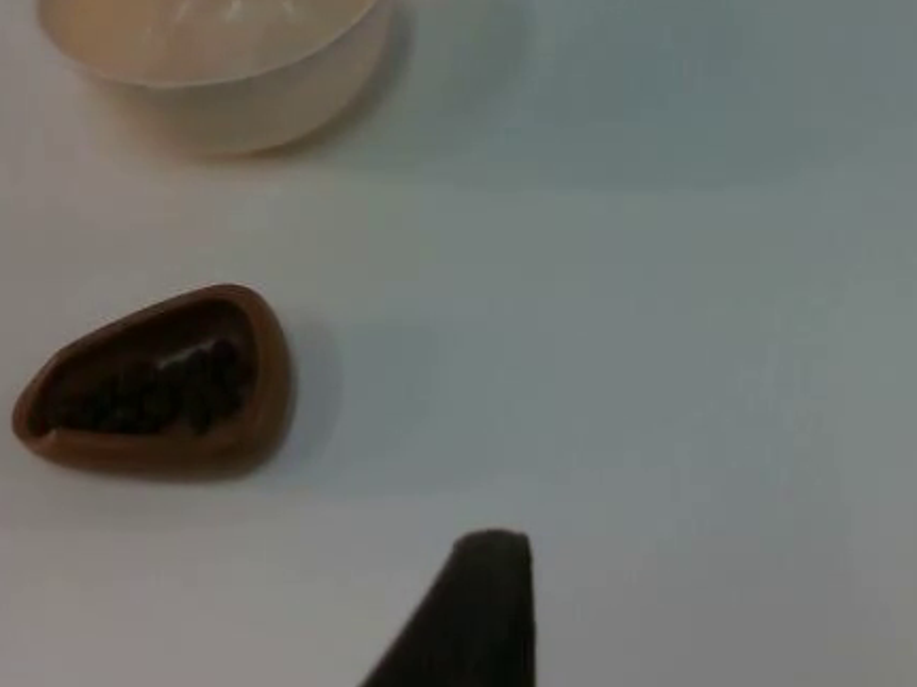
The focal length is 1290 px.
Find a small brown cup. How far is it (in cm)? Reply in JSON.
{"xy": [232, 313], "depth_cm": 48.1}
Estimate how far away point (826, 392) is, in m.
0.467
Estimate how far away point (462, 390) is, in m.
0.476
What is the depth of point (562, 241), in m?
0.521
